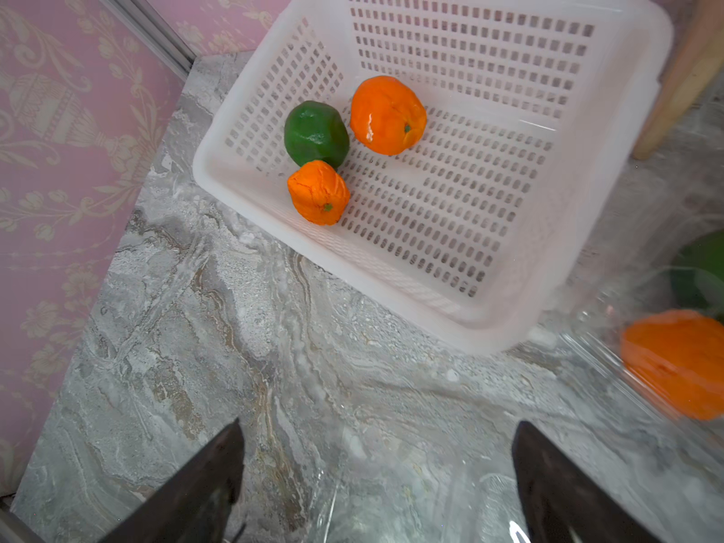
<question>what is distance of the point at (409, 304) to the camera
In inches, please. Answer in JSON.</question>
<answer>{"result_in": 8.2}</answer>
<question>depth of the point at (189, 176)
In inches, please. Answer in JSON.</question>
<answer>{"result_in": 19.2}</answer>
<question>What's the depth to the point at (103, 179) in inches? Answer in JSON.</question>
<answer>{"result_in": 20.7}</answer>
<question>What depth does the camera see the point at (619, 197) at in inches? Answer in JSON.</question>
<answer>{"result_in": 10.7}</answer>
